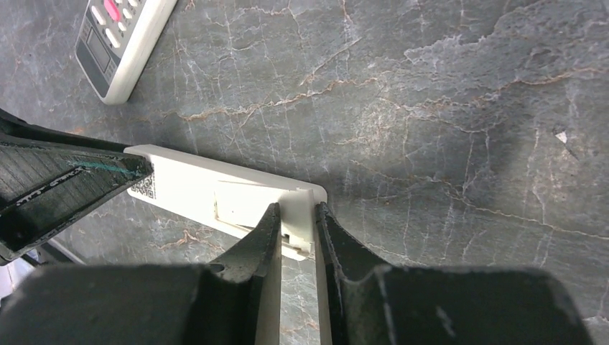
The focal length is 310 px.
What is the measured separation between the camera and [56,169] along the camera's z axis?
0.564ft

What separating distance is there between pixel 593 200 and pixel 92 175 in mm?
234

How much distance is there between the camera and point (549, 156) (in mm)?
106

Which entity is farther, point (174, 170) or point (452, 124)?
point (174, 170)

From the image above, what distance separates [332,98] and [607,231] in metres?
0.111

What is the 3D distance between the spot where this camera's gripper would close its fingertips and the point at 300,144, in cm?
3.4

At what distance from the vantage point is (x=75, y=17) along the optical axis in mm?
246

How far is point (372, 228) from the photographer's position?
0.150m

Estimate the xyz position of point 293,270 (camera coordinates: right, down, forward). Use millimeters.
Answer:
(-6, 58, 185)

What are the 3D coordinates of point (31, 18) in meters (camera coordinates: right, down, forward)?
(-0.253, -0.145, 0.288)

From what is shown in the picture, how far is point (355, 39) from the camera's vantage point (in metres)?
0.132

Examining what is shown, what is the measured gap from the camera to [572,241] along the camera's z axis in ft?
0.356

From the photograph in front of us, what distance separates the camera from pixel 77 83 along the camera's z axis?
10.70 inches

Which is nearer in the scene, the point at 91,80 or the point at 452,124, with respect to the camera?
the point at 452,124

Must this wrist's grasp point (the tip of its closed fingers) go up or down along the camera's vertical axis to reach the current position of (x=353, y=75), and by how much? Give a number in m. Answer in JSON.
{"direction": "up", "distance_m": 0.060}

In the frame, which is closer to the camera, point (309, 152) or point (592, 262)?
point (592, 262)

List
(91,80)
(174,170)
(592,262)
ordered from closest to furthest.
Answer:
(592,262), (174,170), (91,80)

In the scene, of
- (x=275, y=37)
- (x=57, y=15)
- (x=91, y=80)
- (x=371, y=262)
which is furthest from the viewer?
(x=57, y=15)

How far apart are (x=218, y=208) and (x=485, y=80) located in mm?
141

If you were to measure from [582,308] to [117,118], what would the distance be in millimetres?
301

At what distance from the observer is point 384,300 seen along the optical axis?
0.035 metres

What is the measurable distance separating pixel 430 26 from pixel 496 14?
21 mm

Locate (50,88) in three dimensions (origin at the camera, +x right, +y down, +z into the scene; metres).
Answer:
(-0.248, -0.084, 0.302)

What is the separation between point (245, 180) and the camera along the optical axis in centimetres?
16.3

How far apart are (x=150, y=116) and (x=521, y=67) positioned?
22.1 centimetres

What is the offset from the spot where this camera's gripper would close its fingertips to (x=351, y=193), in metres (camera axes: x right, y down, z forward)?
(0.025, -0.007, 0.002)

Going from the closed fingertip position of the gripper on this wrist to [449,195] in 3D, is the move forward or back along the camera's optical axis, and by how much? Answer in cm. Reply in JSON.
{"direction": "back", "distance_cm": 2.3}
